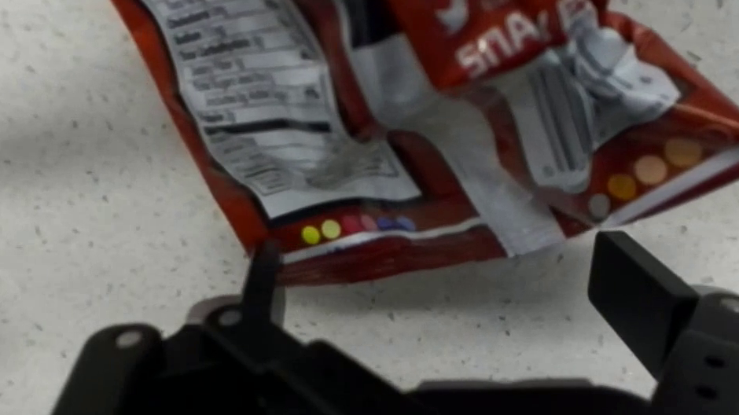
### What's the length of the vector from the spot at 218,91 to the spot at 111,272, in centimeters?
10.3 centimeters

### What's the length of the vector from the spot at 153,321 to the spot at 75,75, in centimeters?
9.2 centimeters

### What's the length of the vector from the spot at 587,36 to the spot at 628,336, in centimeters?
8.1 centimeters

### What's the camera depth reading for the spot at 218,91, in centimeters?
12.5 centimeters

